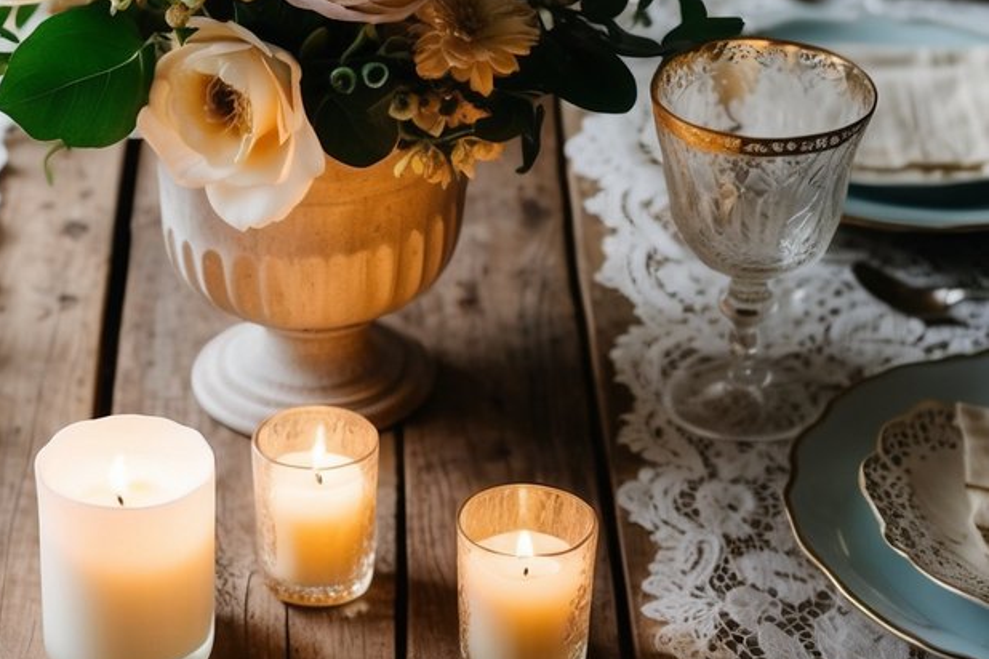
1. How about the fluted pedestal vase at [317, 293], does it exceed 200 mm across? Reply YES or NO.
NO.
2. How far off is the fluted pedestal vase at [317, 293] from the small tealight candle at [128, 554]?
150 mm.
